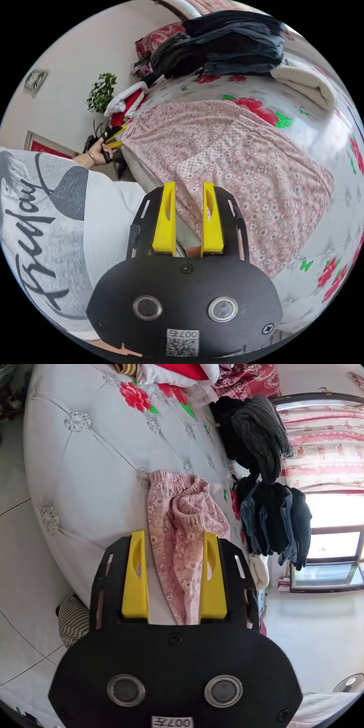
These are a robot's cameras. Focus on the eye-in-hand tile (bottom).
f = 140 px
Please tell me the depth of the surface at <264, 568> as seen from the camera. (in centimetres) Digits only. 81.7
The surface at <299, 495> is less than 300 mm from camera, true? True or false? false
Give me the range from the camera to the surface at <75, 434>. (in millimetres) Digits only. 105
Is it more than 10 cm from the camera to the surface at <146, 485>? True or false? true
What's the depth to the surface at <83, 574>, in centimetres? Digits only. 14.6
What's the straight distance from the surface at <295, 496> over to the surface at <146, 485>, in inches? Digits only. 28.9
